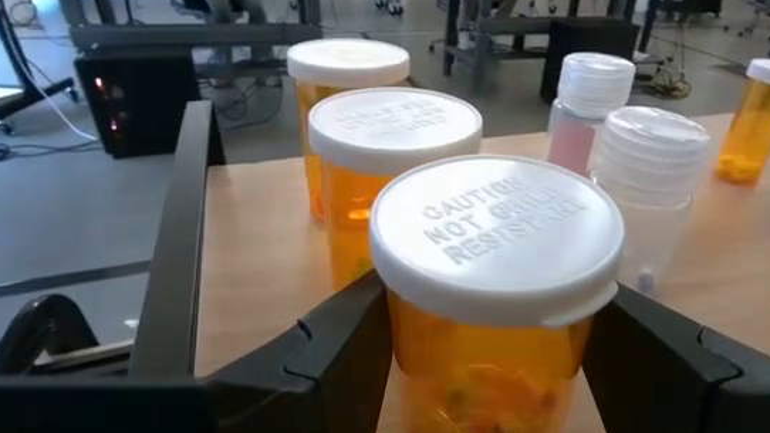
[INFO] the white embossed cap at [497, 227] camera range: 8 cm
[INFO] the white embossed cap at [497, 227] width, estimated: 4 cm
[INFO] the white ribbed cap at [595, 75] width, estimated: 3 cm
